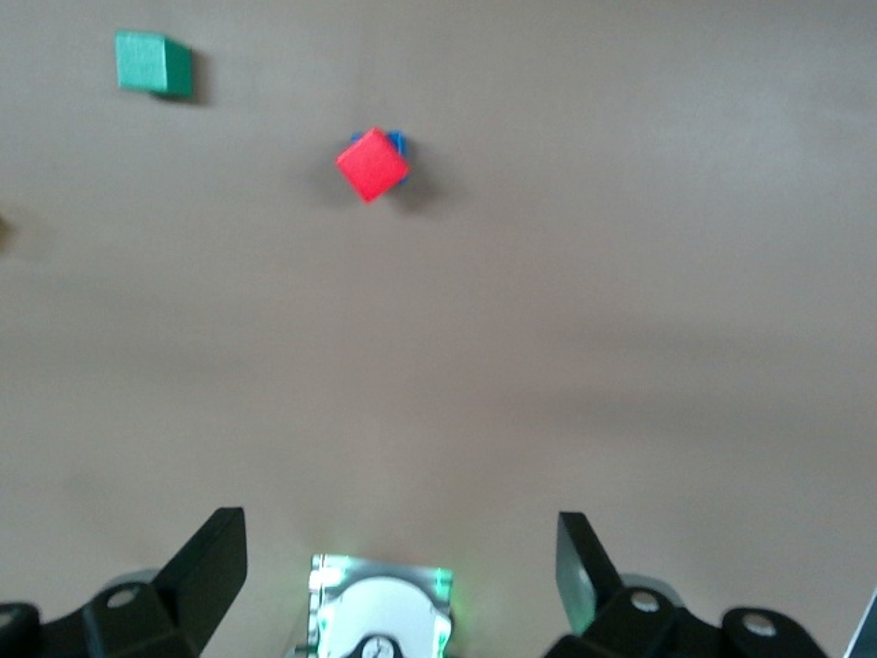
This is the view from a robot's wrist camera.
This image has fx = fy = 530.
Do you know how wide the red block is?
51 mm
